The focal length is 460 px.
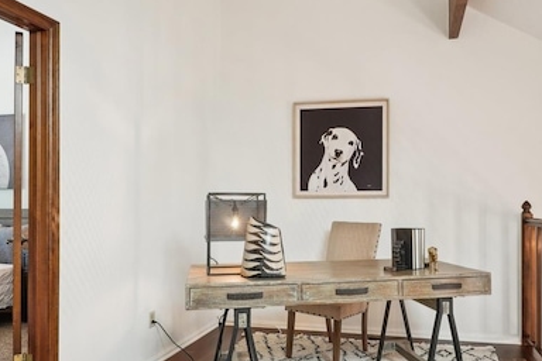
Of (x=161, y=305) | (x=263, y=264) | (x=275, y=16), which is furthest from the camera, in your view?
(x=275, y=16)

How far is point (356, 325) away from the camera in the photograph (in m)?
3.64

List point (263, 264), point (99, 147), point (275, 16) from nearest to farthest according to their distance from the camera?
point (263, 264) → point (99, 147) → point (275, 16)

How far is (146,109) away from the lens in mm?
3042

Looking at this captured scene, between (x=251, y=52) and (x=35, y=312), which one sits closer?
(x=35, y=312)

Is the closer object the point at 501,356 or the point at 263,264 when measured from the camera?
the point at 263,264

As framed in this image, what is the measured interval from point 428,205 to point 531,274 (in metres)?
0.88

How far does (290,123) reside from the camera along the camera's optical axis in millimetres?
3818

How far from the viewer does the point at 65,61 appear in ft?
7.79

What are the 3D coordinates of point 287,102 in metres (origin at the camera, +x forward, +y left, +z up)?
(3.83, -0.15, 0.64)

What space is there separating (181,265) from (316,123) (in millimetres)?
1532

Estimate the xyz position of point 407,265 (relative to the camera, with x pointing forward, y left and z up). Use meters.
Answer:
(2.33, -0.72, -0.45)

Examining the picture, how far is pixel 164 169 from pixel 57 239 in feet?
3.58

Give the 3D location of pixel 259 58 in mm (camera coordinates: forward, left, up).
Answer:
(3933, 86, 1018)

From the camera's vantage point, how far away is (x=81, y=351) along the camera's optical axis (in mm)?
2419

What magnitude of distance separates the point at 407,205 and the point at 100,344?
230 cm

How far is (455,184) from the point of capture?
11.1ft

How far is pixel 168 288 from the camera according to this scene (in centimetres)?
326

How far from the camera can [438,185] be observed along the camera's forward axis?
135 inches

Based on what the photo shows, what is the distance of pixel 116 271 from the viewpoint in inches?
107

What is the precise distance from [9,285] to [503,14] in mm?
4658

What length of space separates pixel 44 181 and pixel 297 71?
222 centimetres

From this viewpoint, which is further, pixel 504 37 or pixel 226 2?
pixel 226 2
